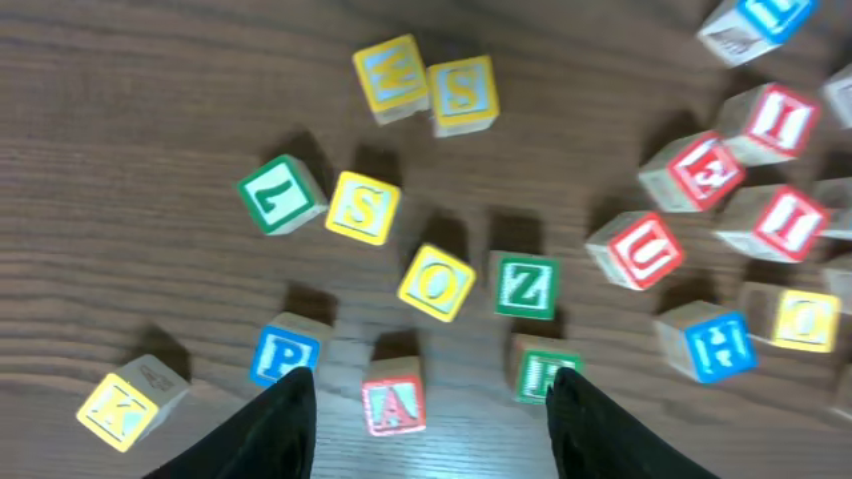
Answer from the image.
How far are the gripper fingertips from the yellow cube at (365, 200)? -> 13 centimetres
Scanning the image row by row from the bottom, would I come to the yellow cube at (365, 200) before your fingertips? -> no
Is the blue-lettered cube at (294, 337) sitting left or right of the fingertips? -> left
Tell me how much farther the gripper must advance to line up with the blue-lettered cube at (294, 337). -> 10 centimetres
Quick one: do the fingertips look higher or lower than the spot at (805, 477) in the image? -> higher
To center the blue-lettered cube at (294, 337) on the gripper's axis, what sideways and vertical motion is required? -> left 7 centimetres and down 6 centimetres
